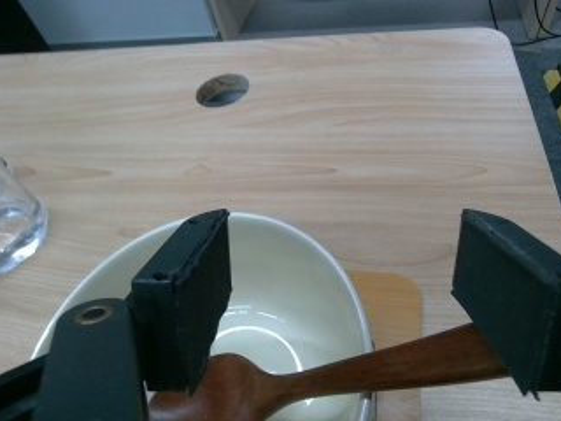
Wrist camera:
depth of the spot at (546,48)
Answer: 121.7 centimeters.
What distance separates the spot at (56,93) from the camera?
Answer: 40.1 centimeters.
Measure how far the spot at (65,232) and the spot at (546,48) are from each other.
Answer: 152.1 centimeters.
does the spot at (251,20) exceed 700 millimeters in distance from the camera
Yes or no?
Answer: Yes.
